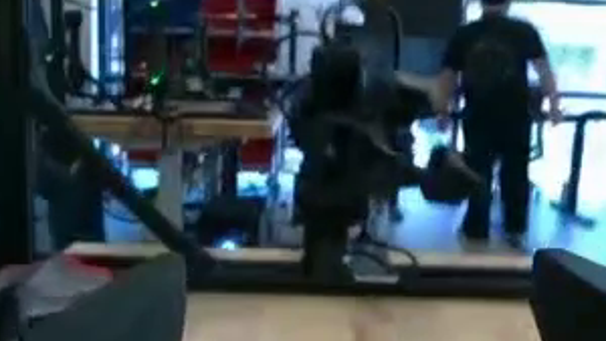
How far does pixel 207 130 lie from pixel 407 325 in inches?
85.89

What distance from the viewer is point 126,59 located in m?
3.97

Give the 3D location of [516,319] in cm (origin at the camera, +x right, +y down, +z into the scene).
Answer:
(26.0, 18.3, 79.1)

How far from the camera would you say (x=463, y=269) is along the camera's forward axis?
0.86m

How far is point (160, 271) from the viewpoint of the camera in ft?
0.31

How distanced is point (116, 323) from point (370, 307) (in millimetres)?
751

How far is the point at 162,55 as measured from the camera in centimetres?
388.9

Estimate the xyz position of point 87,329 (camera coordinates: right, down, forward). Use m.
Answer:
(-0.025, 0.018, 0.076)

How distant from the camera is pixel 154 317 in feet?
0.29

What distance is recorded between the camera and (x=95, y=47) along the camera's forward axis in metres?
3.98

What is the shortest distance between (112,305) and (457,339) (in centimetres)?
69.8

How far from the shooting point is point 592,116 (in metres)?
4.46

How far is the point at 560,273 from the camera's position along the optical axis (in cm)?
9.7

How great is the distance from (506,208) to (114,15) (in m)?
2.63

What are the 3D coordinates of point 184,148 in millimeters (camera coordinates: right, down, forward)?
(-510, -96, 2870)

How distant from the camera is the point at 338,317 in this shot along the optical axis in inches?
30.25

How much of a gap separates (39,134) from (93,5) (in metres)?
3.47
